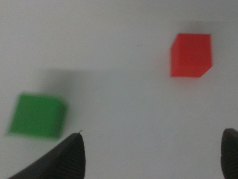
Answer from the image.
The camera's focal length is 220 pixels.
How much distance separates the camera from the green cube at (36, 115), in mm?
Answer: Approximately 279 mm.
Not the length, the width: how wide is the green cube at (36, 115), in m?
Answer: Approximately 0.065 m.
